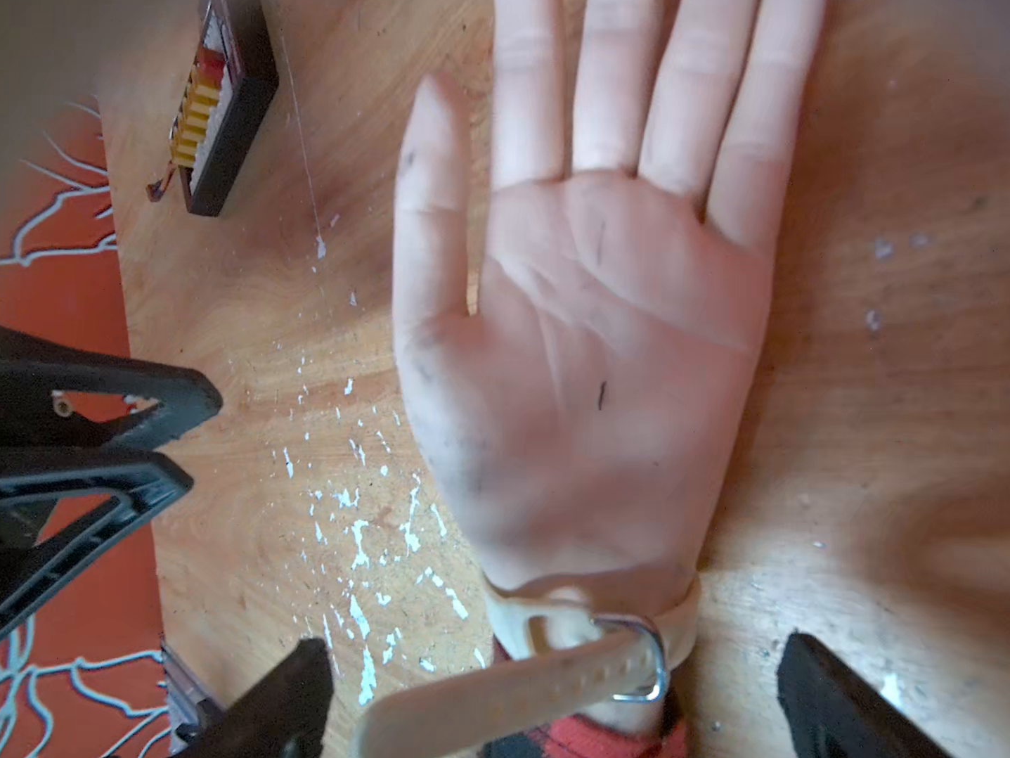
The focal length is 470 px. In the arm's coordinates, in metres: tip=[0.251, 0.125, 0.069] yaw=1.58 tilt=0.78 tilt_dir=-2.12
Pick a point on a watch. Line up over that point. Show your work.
Watch: at (554, 676)
Spot straight below the gripper: (560, 663)
Offset right in the image ≈ 0.003 m
Offset up in the image ≈ 0.002 m
Image right, in the arm's axes = (cos(yaw), sin(yaw)) = (cos(1.58), sin(1.58)) = (-0.009, 1.000)
Image up, in the arm's axes = (-sin(yaw), cos(yaw)) = (-1.000, -0.009)
Move = offset right · image right + offset up · image up = 0.003 · (-0.009, 1.000) + 0.002 · (-1.000, -0.009) = (-0.002, 0.003) m
Target = tip + move = (0.251, 0.125) + (-0.002, 0.003) = (0.249, 0.128) m
Length of the move = √((-0.002)² + 0.003²) = 0.004 m
Lined up before the move (within 0.02 m)? 0.004 < 0.02, so yes
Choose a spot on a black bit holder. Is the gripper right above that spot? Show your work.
Black bit holder: at (225, 107)
Spot straight below the gripper: (560, 663)
Offset right in the image ≈ -0.299 m
Offset up in the image ≈ 0.199 m
Image right, in the arm's axes = (cos(yaw), sin(yaw)) = (cos(1.58), sin(1.58)) = (-0.009, 1.000)
Image up, in the arm's axes = (-sin(yaw), cos(yaw)) = (-1.000, -0.009)
Move = offset right · image right + offset up · image up = -0.299 · (-0.009, 1.000) + 0.199 · (-1.000, -0.009) = (-0.196, -0.301) m
Target = tip + move = (0.251, 0.125) + (-0.196, -0.301) = (0.055, -0.176) m
Length of the move = √((-0.196)² + (-0.301)²) = 0.359 m
Lined up (within 0.02 m)? 0.359 ≥ 0.02, so no
